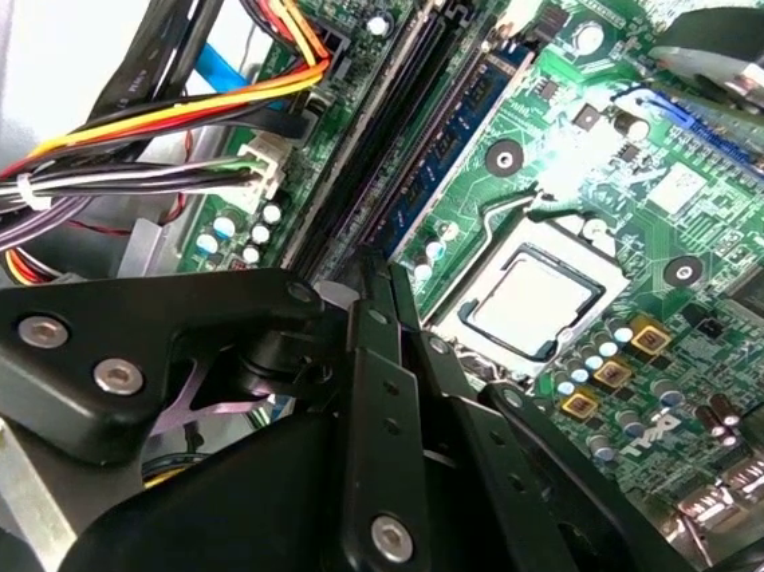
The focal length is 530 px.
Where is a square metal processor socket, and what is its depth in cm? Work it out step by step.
Pixel: (542, 284)
Endpoints: (480, 354), (580, 238)
Apparent size = √((580 - 480)² + (354 - 238)²) = 153 px
Physical size ≈ 5.5 cm
Distance = focal length × physical size / apparent size = 530 × 5.5 / 153 = 19.1 cm
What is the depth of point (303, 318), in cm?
11.4
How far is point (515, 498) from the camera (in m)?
0.083
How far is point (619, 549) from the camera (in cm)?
9.1
